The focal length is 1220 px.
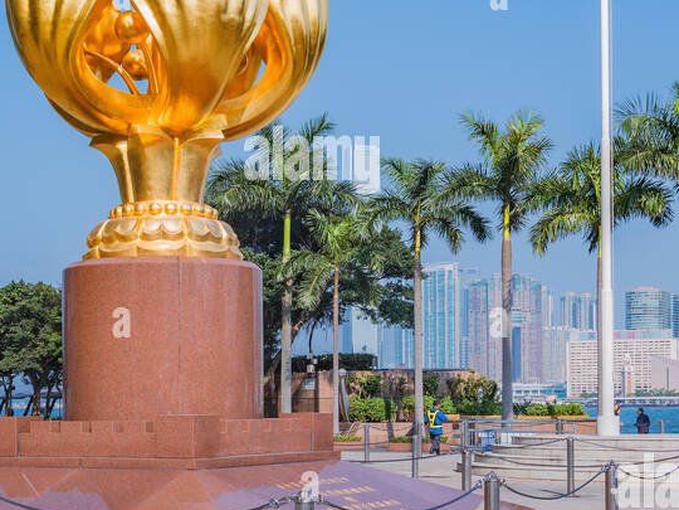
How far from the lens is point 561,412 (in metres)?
43.4

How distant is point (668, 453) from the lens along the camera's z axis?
22.1m

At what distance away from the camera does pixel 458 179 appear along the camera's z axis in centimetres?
3294

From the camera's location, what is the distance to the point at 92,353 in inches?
446

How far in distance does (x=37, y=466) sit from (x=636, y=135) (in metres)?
22.4

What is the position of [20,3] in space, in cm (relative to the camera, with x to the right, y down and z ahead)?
(-308, -243, 1162)

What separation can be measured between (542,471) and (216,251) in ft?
43.9

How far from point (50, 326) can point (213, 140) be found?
34595 mm

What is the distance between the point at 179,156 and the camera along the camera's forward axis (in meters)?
12.0

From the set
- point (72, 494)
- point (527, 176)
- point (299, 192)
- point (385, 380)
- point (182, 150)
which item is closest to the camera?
point (72, 494)

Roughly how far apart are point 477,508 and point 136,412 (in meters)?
3.36

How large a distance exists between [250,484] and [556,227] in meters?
23.8

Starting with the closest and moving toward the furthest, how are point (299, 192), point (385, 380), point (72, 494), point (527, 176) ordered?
point (72, 494), point (527, 176), point (299, 192), point (385, 380)

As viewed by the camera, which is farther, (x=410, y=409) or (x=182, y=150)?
(x=410, y=409)

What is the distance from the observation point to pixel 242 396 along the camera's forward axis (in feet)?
37.9

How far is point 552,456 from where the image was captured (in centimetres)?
2461

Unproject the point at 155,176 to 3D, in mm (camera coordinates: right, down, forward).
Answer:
(-1822, -773, 11991)

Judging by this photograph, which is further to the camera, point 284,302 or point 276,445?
point 284,302

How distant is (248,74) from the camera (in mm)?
12680

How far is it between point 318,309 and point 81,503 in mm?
32547

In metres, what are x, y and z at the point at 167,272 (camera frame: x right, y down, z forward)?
(-1.58, 0.16, 11.20)

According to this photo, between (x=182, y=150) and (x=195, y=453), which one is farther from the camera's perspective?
(x=182, y=150)

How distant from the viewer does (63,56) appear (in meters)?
11.7
